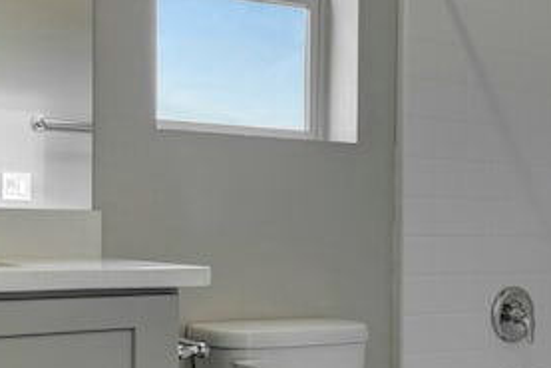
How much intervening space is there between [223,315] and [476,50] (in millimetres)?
1119

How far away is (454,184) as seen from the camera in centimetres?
220

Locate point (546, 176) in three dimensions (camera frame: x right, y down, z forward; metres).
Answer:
(0.83, -0.02, 2.39)

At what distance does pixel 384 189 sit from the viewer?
2097 millimetres

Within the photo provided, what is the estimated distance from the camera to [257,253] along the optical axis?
1875mm

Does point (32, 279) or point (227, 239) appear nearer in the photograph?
point (32, 279)

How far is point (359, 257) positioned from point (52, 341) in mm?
1161

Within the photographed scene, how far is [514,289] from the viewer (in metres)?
2.27

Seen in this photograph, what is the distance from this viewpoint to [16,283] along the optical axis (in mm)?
965

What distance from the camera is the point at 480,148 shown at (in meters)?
2.26

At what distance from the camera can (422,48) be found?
217cm

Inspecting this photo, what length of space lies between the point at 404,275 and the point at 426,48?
65 centimetres

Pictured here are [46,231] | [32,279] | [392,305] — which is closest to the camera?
[32,279]

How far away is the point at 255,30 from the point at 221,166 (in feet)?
1.62

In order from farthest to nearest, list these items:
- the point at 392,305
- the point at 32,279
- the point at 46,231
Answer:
the point at 392,305
the point at 46,231
the point at 32,279

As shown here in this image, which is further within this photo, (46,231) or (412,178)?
(412,178)

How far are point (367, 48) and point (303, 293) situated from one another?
70 centimetres

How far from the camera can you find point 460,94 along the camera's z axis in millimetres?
2229

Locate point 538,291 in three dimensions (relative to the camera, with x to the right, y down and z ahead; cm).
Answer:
(80, 34, 235)

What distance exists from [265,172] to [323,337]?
0.46 meters

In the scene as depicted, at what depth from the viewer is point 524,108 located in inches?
92.9

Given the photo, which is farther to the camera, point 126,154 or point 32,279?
point 126,154

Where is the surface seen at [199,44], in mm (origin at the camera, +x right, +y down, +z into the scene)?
(-213, -381, 2037)
